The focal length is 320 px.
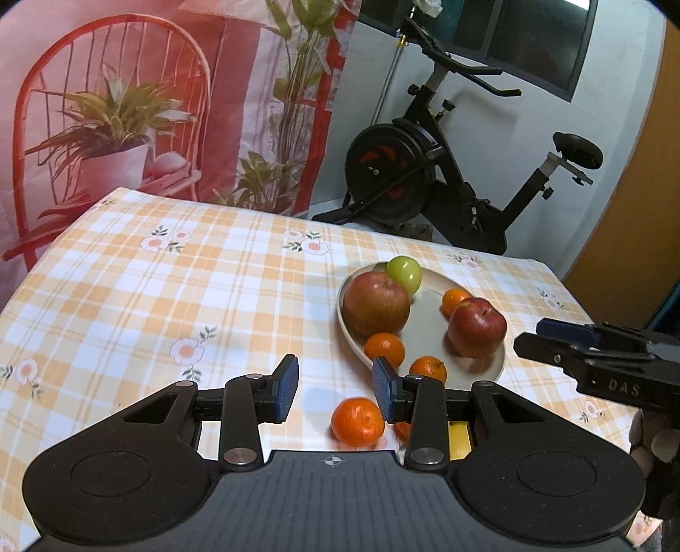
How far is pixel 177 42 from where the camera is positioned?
387mm

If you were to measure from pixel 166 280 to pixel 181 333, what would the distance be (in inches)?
3.13

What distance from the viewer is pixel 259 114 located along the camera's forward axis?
68.6 cm

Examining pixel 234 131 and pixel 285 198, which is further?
pixel 285 198

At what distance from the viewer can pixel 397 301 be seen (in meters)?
0.29

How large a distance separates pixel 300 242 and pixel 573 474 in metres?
0.41

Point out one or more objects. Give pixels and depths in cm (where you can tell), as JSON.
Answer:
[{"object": "brownish apple", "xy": [376, 304], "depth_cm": 28.3}, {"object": "beige plate", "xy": [425, 323], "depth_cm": 35.0}, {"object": "green apple", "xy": [404, 274]}, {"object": "exercise bike", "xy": [446, 178], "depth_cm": 120.3}, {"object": "red apple", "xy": [477, 327], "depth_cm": 28.9}, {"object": "orange-and-white checked cloth", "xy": [170, 297], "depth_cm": 29.7}]

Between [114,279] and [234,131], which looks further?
[234,131]

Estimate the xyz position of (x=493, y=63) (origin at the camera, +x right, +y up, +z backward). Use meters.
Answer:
(0.805, 1.120, -1.143)

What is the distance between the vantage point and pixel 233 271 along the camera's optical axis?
0.35 metres

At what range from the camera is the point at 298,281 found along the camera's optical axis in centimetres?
36.5

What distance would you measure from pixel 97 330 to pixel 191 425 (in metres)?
0.24

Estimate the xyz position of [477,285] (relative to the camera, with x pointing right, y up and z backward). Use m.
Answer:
(0.222, 0.004, -0.453)

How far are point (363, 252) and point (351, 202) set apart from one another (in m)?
1.30

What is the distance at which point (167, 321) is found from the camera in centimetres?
27.4

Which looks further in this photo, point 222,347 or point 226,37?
point 226,37

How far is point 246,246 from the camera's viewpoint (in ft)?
1.30

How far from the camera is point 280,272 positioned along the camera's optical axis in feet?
1.21
